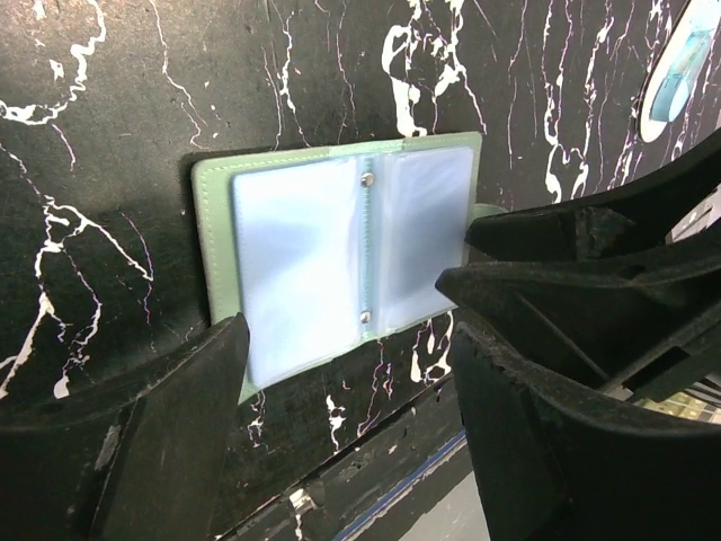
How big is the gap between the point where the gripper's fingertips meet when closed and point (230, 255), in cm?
5.5

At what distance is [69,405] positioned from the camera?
0.07 metres

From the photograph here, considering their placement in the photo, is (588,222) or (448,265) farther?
(448,265)

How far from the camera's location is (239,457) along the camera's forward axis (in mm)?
209

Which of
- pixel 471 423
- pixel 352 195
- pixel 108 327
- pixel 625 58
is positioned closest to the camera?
pixel 471 423

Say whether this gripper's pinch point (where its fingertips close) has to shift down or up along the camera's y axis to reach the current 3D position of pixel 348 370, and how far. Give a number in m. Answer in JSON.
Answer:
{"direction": "down", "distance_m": 0.033}

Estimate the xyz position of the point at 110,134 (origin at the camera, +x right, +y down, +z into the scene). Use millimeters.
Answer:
(-74, -43, 135)

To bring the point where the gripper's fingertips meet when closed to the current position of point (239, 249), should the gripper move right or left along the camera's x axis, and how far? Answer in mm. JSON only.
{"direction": "left", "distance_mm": 41}

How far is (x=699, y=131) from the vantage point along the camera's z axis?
0.49 metres

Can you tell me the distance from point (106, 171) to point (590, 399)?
0.14m

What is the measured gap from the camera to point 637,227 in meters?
0.20

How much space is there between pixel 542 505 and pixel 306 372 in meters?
0.15

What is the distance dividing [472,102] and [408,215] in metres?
0.08

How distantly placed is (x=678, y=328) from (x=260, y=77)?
170mm

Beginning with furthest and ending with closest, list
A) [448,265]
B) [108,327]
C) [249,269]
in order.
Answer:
[448,265]
[249,269]
[108,327]

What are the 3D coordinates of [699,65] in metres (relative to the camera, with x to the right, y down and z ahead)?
(0.317, -0.190, 0.400)

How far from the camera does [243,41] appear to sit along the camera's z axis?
0.496 ft

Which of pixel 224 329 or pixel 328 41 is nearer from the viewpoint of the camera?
pixel 224 329

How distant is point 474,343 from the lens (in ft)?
0.39

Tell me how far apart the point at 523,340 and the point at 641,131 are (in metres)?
0.30

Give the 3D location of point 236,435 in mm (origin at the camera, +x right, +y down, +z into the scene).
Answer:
(-54, 75, 204)

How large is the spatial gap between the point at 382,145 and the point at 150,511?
0.17 m

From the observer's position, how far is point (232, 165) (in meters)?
0.16

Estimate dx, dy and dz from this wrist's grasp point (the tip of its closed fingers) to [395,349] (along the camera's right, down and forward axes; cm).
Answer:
(2.7, 2.6, 11.2)

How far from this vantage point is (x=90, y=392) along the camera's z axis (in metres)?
0.08

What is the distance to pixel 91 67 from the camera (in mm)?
126

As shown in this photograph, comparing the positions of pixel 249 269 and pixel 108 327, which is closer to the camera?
pixel 108 327
